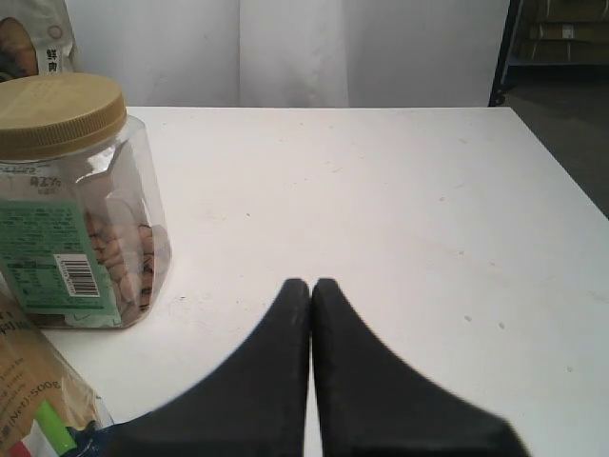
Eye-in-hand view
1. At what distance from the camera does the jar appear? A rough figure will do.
11 in
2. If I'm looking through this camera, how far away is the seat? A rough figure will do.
I can't see the seat here.
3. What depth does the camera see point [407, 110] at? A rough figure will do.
27 in
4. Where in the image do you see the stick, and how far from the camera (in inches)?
I don't see the stick anywhere in the frame.
